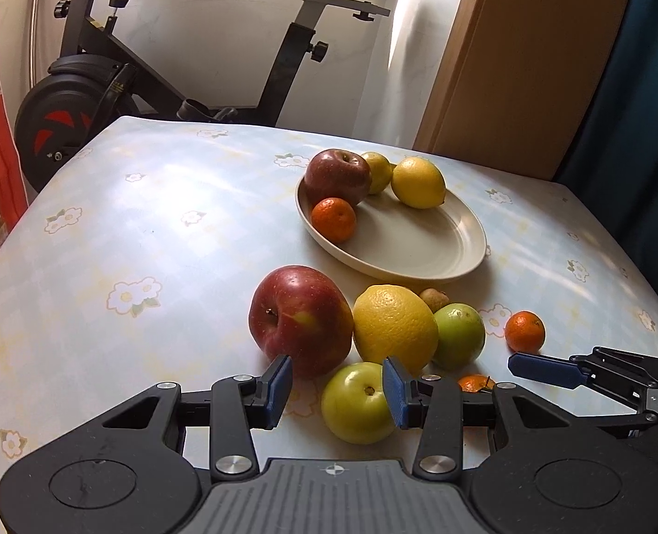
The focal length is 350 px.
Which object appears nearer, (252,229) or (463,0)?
(252,229)

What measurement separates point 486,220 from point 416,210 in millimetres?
108

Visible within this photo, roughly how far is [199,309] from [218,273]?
3.8 cm

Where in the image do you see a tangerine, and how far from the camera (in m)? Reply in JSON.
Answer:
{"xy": [334, 218], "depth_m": 0.292}

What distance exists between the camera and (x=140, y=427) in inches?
2.95

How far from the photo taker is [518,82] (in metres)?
0.47

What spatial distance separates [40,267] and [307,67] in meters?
0.98

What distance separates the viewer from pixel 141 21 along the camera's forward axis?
2.484 feet

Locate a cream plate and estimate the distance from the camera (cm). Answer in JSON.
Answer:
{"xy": [435, 254], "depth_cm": 32.9}

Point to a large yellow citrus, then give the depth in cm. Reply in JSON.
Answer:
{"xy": [393, 328], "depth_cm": 19.9}

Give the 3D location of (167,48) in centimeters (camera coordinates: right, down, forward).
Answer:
(-50.8, -69.0, 84.2)

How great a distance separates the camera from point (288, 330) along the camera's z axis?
0.18m

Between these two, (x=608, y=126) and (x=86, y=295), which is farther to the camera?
(x=608, y=126)

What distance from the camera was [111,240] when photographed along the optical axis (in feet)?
0.88

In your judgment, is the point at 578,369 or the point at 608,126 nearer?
the point at 578,369

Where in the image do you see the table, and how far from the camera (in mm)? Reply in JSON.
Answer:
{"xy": [134, 226], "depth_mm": 286}

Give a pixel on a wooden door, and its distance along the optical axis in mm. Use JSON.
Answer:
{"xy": [518, 60], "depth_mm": 442}

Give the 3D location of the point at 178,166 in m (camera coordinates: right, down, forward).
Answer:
(-0.178, -0.120, 0.371)

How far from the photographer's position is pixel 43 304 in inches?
8.10

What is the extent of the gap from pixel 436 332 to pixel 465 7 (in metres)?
0.52

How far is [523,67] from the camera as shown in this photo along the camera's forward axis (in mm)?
450

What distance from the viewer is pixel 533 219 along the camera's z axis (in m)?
0.45

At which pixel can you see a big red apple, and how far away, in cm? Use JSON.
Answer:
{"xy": [297, 322], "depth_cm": 18.3}
